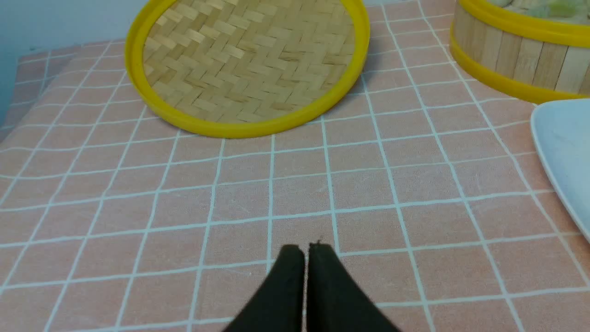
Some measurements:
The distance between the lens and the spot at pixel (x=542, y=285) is 0.247 m.
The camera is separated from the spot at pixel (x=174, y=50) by 0.440 m.
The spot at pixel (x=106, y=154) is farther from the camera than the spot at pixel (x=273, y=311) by 0.311 m.
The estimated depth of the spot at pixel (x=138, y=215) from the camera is 0.327 m.
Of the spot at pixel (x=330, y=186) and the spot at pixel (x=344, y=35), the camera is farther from the spot at pixel (x=344, y=35).
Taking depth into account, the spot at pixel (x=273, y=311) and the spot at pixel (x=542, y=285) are 0.228 m apart.
